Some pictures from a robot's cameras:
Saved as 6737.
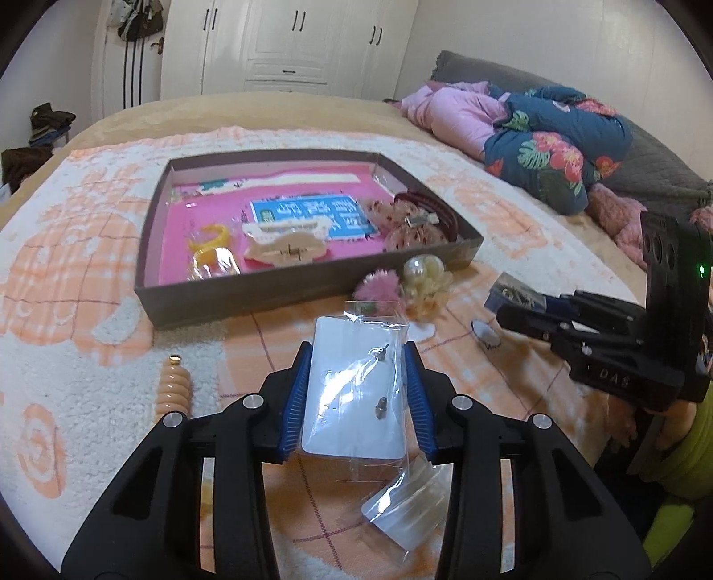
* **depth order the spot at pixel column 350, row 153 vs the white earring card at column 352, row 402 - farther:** The spot at pixel column 350, row 153
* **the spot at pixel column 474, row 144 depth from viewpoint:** 0.730 meters
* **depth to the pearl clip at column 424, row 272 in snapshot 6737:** 0.196 meters
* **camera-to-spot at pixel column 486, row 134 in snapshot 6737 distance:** 0.717 meters
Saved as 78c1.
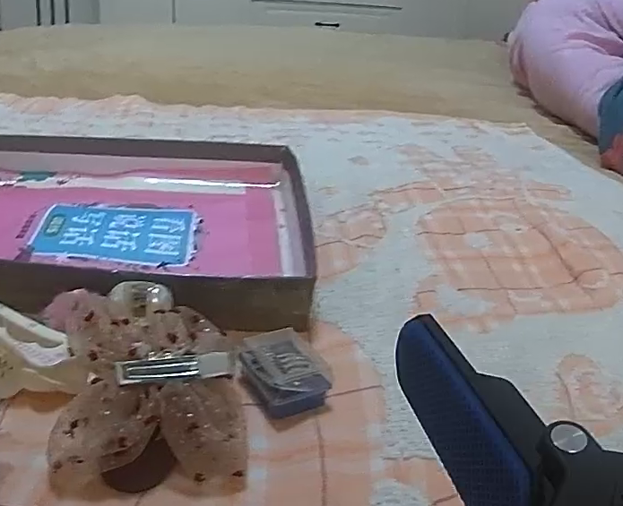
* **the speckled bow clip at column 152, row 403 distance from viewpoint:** 0.212 meters
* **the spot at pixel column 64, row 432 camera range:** 0.201 meters
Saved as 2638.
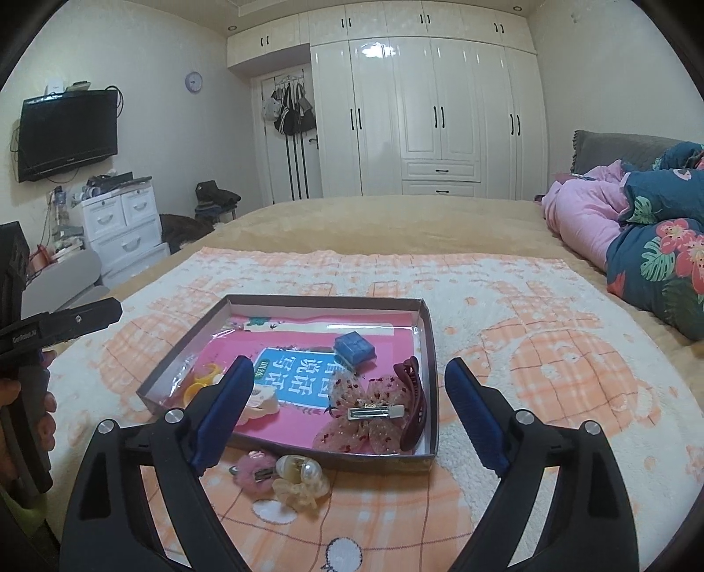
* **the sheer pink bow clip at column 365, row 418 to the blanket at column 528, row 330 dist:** 0.262 meters
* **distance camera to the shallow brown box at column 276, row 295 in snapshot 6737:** 0.177 meters
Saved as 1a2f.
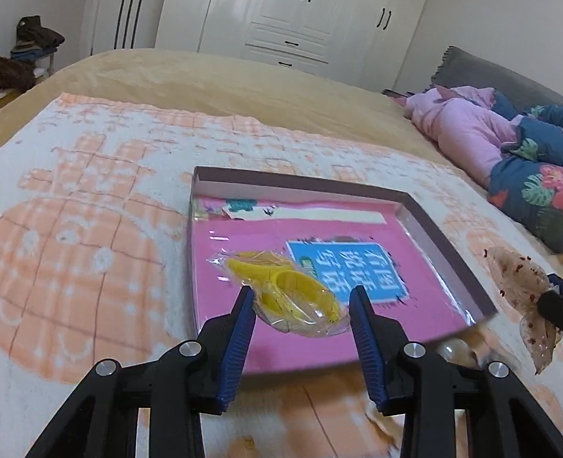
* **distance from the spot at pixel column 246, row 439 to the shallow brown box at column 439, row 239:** 0.326 meters
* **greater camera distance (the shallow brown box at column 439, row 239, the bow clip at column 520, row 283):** The shallow brown box
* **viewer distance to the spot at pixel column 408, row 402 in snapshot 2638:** 0.216 meters
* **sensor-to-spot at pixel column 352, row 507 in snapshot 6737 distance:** 0.098 meters
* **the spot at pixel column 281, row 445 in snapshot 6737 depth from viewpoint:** 0.064 meters
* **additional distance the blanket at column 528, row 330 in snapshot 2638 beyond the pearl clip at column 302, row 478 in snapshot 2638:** 0.160 meters
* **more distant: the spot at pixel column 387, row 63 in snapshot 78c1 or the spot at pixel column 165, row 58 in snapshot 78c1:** The spot at pixel column 387, row 63 in snapshot 78c1
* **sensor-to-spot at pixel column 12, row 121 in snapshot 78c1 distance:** 0.614 meters
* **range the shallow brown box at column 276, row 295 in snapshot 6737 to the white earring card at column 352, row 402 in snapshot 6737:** 0.101 meters
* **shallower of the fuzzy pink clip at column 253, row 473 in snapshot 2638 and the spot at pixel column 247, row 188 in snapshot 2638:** The fuzzy pink clip at column 253, row 473 in snapshot 2638
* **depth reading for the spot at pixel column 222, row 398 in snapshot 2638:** 0.081 meters
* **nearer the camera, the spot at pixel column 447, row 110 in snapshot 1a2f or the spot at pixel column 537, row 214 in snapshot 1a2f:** The spot at pixel column 537, row 214 in snapshot 1a2f
